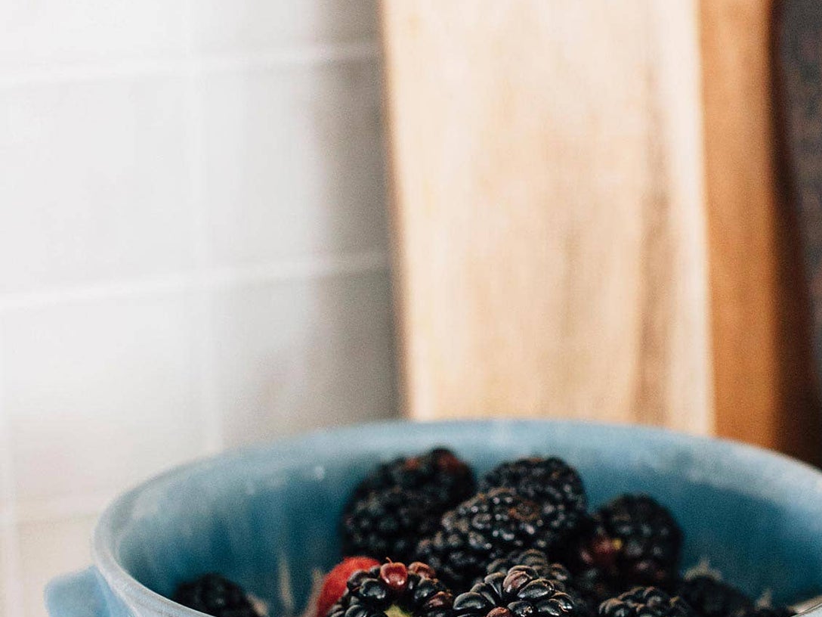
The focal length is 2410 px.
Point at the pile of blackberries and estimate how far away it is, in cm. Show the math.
Pixel: (499, 570)
Edge pixels: (185, 584), (784, 614)
Span in the image = √((784 − 185)² + (614 − 584)²) = 600 px
True span ≈ 11.9 cm
Depth = focal length × true span ÷ span in the image = 2410 × 11.9 ÷ 600 = 47.8 cm
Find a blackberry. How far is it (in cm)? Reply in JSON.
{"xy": [517, 615], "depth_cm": 42.9}
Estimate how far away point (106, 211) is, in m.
0.601
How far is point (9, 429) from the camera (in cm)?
60.6
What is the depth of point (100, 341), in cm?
60.9
